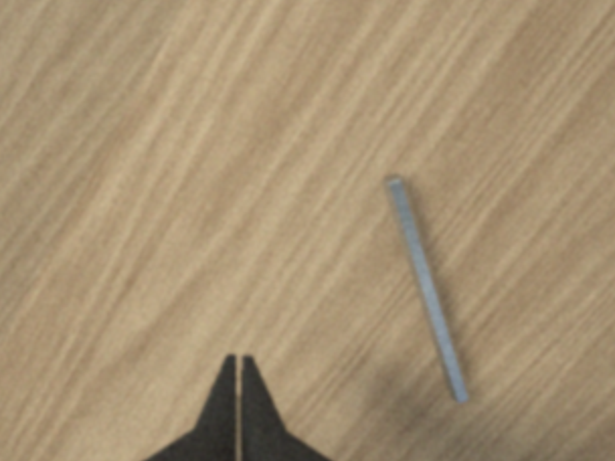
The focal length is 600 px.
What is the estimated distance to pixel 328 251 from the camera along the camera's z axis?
6.15 inches

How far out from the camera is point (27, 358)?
161 mm

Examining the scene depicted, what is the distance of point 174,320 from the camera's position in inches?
6.31

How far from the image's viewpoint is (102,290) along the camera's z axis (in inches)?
6.07
